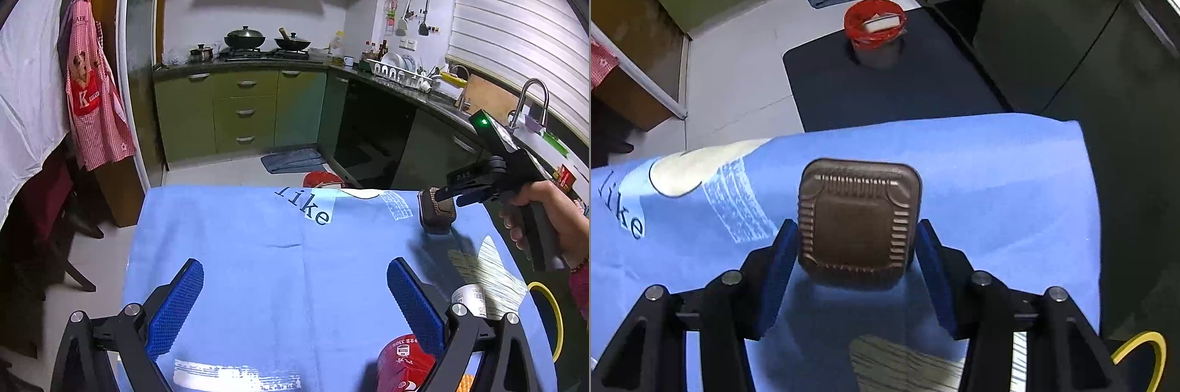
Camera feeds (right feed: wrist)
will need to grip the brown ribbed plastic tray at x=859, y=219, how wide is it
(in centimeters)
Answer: 5.1 centimeters
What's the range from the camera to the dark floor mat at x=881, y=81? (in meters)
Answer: 1.075 meters
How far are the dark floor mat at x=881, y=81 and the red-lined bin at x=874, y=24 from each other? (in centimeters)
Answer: 23.7 centimeters
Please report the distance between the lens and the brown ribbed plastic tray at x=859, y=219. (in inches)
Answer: 4.4 inches
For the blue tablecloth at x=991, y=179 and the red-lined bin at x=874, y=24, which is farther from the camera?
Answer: The red-lined bin
